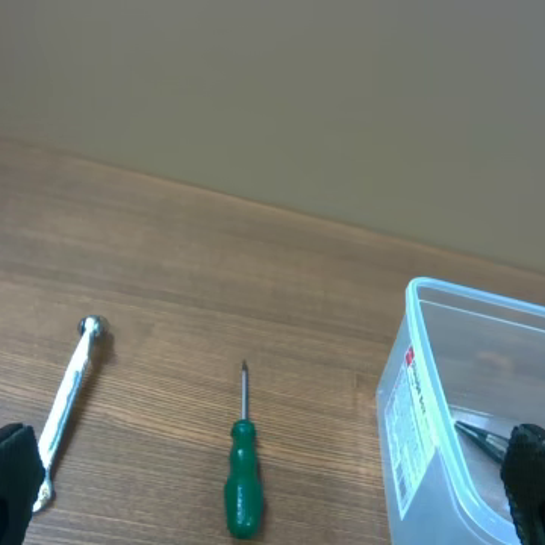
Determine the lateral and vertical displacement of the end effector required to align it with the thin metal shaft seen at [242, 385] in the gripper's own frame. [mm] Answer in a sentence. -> Move 24 mm left and 149 mm down.
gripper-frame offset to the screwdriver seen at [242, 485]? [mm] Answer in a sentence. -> It's 18 mm left, 145 mm down and 115 mm forward in the gripper's frame.
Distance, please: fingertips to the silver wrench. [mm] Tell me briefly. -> Around 269 mm to the silver wrench.
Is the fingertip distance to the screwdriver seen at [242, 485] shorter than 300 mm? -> yes
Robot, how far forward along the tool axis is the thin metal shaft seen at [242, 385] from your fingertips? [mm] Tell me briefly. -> Still 204 mm.
